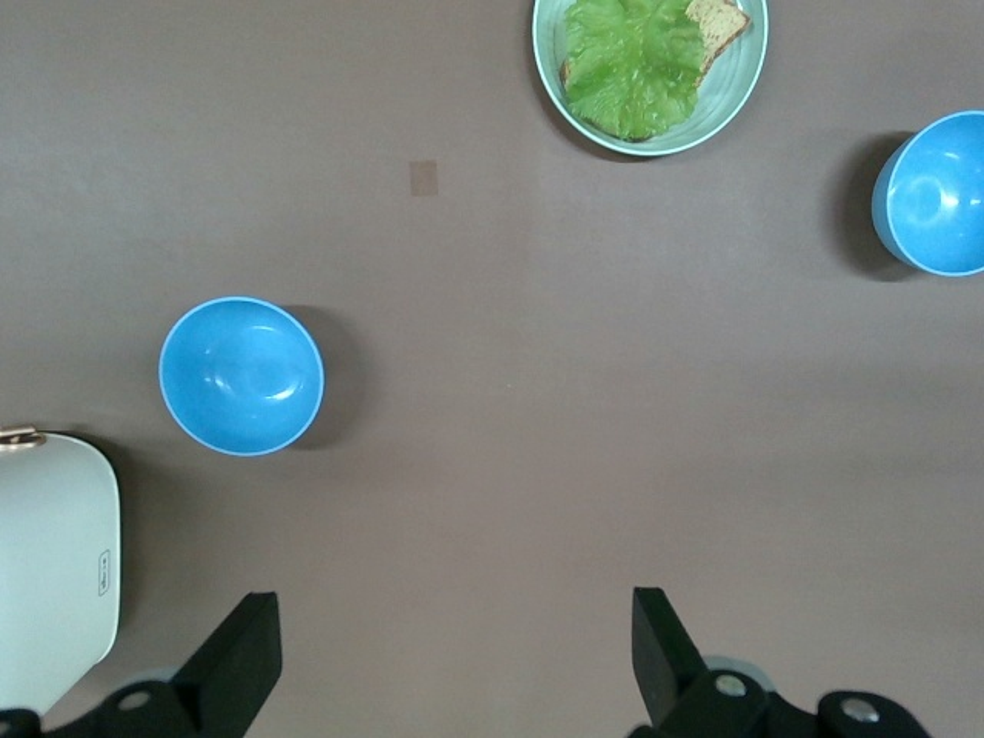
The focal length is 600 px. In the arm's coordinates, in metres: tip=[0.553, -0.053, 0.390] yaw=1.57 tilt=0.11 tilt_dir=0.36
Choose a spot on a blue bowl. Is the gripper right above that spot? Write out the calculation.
Blue bowl: pixel (240, 365)
Spot straight below the gripper: (469, 364)
Error right in the image ≈ -0.206 m
Error up in the image ≈ 0.006 m
Image right, in the arm's axes = (cos(yaw), sin(yaw)) = (cos(1.57), sin(1.57)) = (0.001, 1.000)
Image up, in the arm's axes = (-sin(yaw), cos(yaw)) = (-1.000, 0.001)
Move = error right · image right + error up · image up = -0.206 · (0.001, 1.000) + 0.006 · (-1.000, 0.001) = (-0.006, -0.206) m
New position = tip + move = (0.553, -0.053) + (-0.006, -0.206) = (0.547, -0.259) m
Distance to move = √((-0.006)² + (-0.206)²) = 0.206 m
Lined up (within 0.02 m)? 0.206 ≥ 0.02, so no
